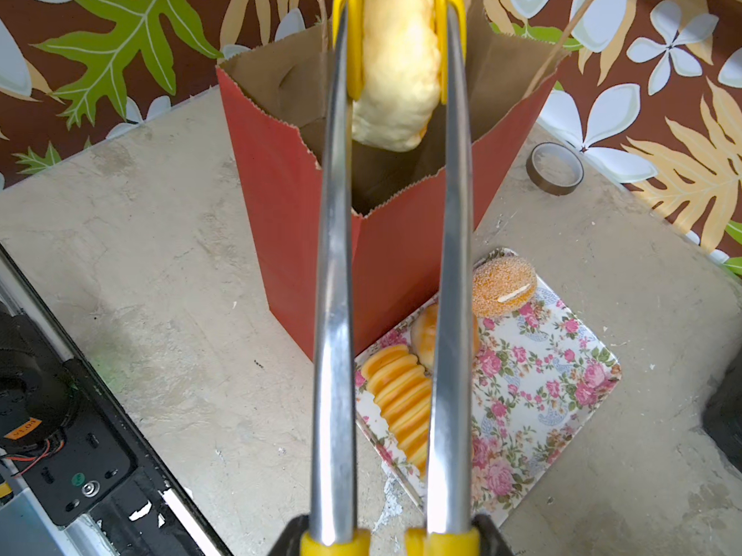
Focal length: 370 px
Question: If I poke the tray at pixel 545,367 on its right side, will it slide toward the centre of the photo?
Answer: Yes

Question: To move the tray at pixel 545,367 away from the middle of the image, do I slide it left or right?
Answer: Right

